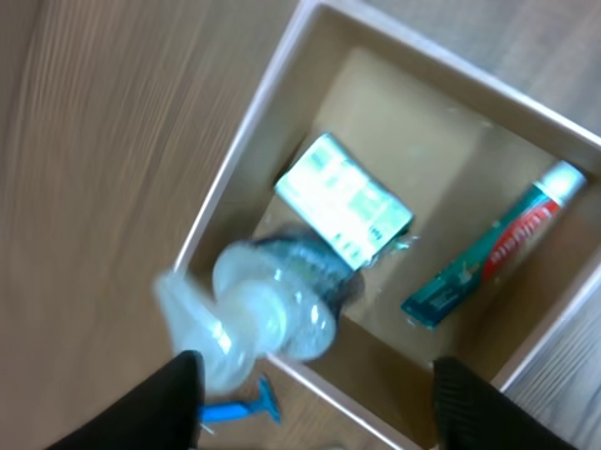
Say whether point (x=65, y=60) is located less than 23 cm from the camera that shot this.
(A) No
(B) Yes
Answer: A
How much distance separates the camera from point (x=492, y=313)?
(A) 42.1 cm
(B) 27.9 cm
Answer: B
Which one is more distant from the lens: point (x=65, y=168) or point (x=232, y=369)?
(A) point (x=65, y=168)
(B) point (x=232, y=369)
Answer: A
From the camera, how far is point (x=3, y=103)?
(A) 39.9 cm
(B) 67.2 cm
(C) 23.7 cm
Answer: A
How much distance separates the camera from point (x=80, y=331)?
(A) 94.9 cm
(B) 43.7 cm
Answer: B
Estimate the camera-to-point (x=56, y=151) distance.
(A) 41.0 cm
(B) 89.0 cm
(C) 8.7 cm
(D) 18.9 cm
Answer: A
